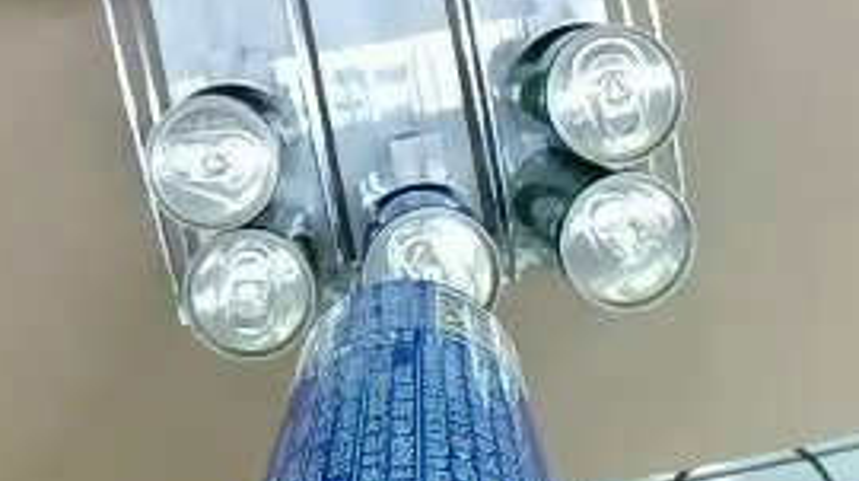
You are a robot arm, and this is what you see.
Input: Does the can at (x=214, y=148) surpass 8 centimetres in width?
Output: Nope.
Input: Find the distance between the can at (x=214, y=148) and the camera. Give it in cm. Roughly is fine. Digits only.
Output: 43
